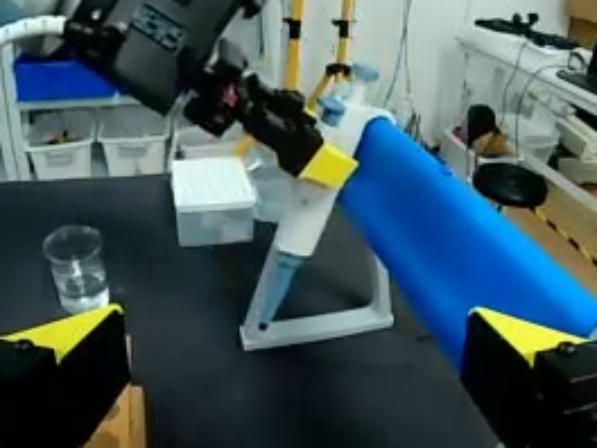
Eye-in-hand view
Input: Tell me the distance between the camera and the spot at [274, 30].
Output: 217cm
Input: What's the range from the camera to the spot at [98, 121]?
Output: 198cm
Input: how far the spot at [98, 121] from the spot at [378, 14]
Output: 155cm
Input: the spot at [211, 193] vs the spot at [295, 263], which is further away
Output: the spot at [211, 193]
Input: How far away from the viewer does the spot at [378, 14] sit?
Output: 236cm
Input: The spot at [211, 193] from the spot at [274, 30], distance?
Output: 179cm
